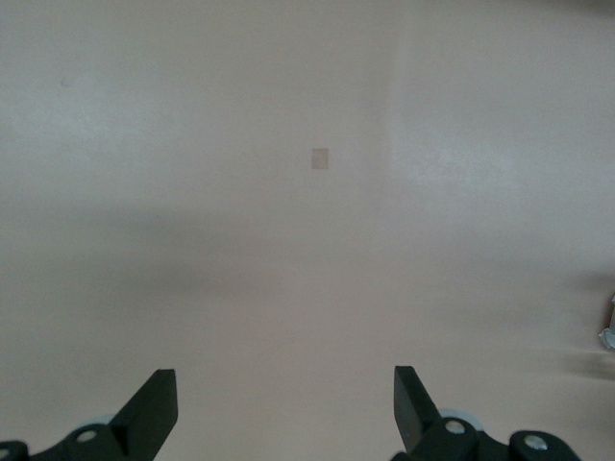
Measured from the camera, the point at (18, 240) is 0.55 m away.
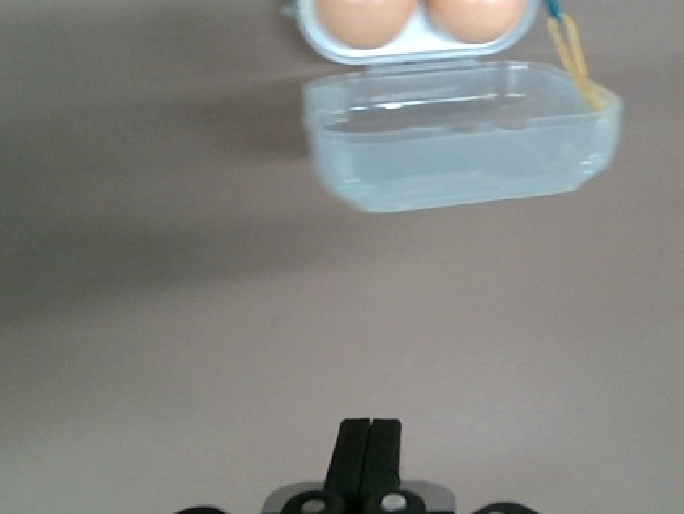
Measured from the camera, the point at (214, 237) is 0.34 m away.
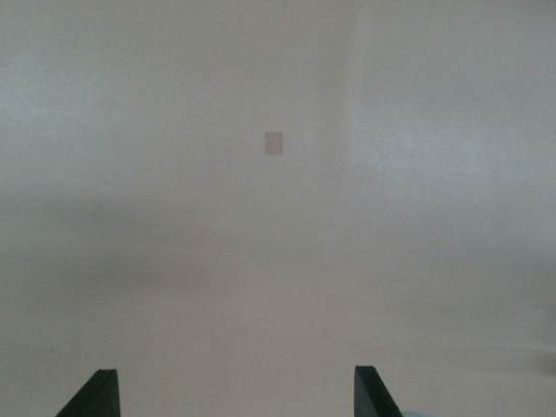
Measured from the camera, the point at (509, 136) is 0.55 m away.
